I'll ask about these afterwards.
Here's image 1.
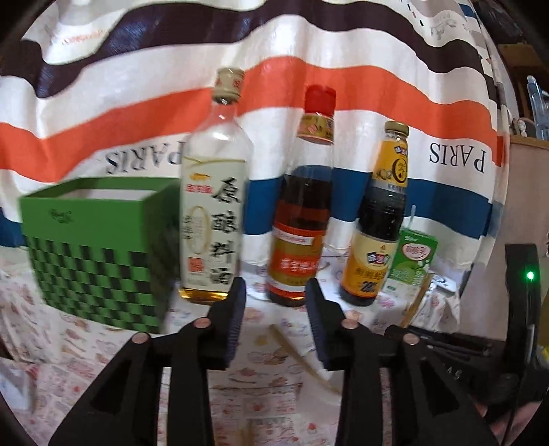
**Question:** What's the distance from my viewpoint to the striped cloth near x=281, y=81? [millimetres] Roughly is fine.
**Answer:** Around 187 mm.

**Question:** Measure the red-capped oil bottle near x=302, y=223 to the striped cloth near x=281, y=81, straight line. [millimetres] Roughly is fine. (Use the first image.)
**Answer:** Around 157 mm.

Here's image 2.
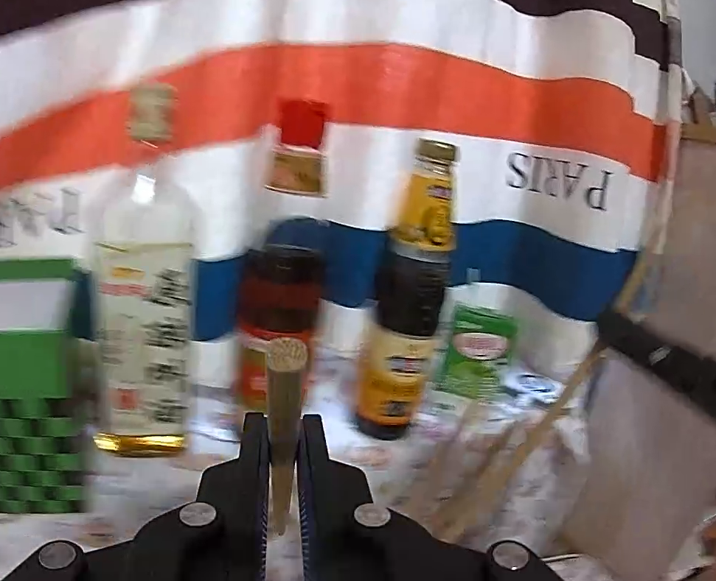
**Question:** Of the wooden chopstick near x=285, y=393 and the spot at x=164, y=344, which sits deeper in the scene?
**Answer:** The spot at x=164, y=344.

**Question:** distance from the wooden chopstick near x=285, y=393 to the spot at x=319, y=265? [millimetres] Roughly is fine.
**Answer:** Around 213 mm.

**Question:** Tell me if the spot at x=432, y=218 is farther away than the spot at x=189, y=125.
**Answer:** Yes.

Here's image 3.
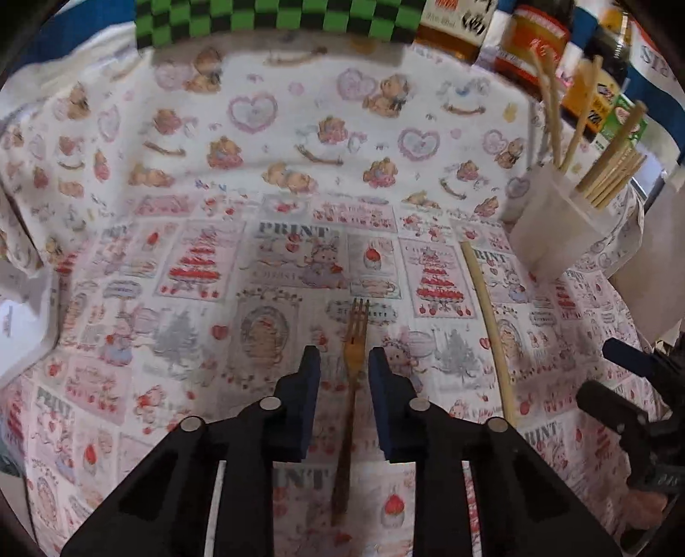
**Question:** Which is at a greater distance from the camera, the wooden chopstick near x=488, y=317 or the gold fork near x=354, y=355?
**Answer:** The wooden chopstick.

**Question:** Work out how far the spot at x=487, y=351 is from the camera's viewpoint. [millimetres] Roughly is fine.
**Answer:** Around 160 mm.

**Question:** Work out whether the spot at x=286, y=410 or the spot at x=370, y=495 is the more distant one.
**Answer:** The spot at x=370, y=495.

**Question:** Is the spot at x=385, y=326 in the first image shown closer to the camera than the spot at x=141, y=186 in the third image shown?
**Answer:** No.

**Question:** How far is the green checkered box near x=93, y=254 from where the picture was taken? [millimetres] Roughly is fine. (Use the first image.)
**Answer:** Around 125 mm.

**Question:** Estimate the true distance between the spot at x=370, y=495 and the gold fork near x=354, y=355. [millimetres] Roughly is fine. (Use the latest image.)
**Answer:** Around 80 mm.

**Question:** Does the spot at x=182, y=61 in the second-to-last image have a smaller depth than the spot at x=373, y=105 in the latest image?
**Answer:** No.

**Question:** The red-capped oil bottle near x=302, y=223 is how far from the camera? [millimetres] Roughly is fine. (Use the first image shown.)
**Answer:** Around 214 mm.

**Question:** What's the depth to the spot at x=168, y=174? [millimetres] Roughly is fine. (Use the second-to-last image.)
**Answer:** Around 256 mm.

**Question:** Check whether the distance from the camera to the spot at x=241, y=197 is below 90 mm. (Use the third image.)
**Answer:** No.

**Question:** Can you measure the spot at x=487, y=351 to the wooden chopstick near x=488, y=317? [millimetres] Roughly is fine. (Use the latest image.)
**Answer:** Around 30 mm.

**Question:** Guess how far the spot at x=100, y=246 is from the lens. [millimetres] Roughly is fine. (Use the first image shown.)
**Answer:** Around 125 mm.

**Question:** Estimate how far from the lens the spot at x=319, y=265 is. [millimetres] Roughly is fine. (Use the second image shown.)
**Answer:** Around 315 mm.

